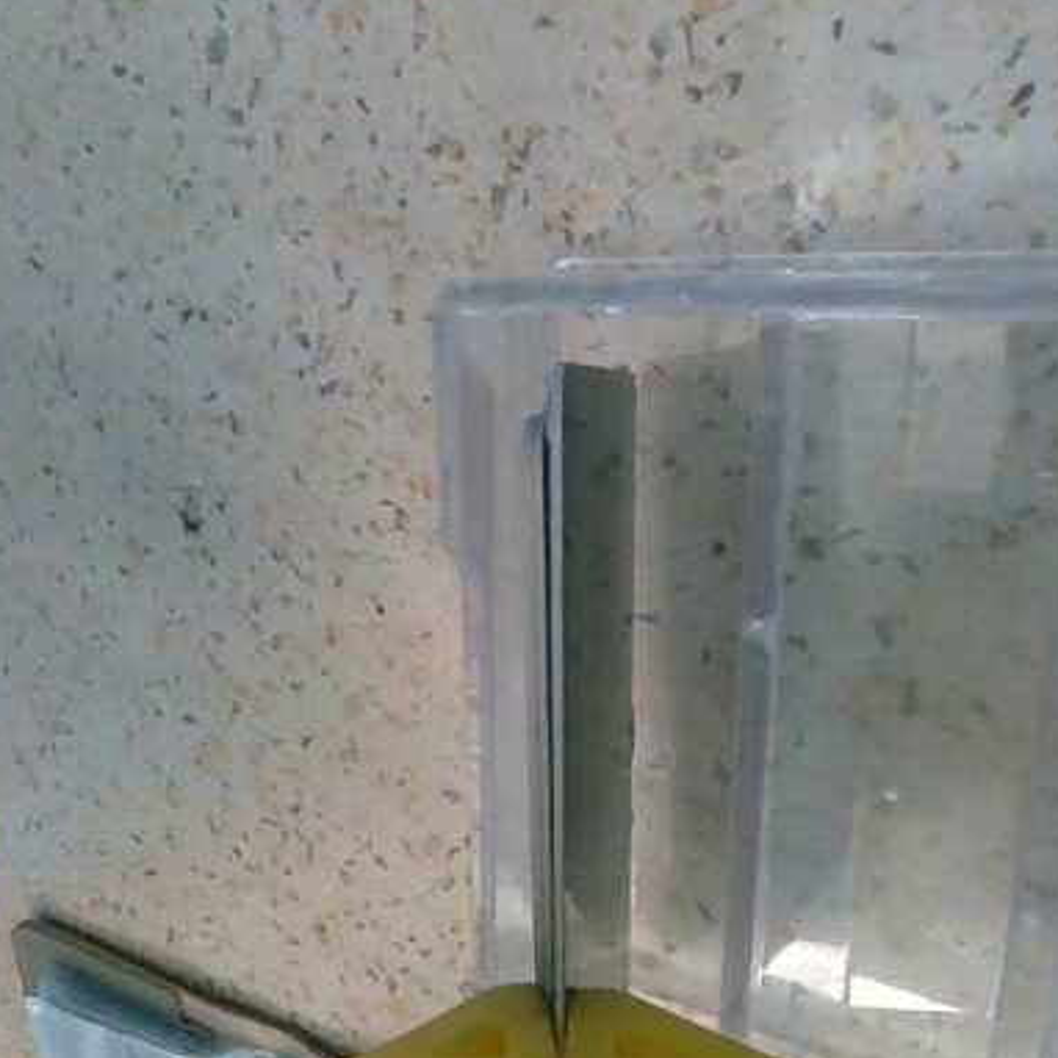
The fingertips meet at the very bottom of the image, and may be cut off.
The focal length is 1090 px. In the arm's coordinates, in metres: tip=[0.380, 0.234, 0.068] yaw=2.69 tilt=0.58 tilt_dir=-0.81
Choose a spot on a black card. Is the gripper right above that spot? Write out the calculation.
Black card: pixel (549, 688)
Where the gripper would land: (792, 808)
Error right in the image ≈ -0.006 m
Error up in the image ≈ 0.028 m
Image right, in the arm's axes = (cos(yaw), sin(yaw)) = (cos(2.69), sin(2.69)) = (-0.900, 0.436)
Image up, in the arm's axes = (-sin(yaw), cos(yaw)) = (-0.436, -0.900)
Move = error right × image right + error up × image up = -0.006 × (-0.900, 0.436) + 0.028 × (-0.436, -0.900) = (-0.007, -0.028) m
New position = tip + move = (0.380, 0.234) + (-0.007, -0.028) = (0.373, 0.206) m
Length of the move = √((-0.007)² + (-0.028)²) = 0.029 m
Lined up (within 0.02 m)? 0.029 ≥ 0.02, so no
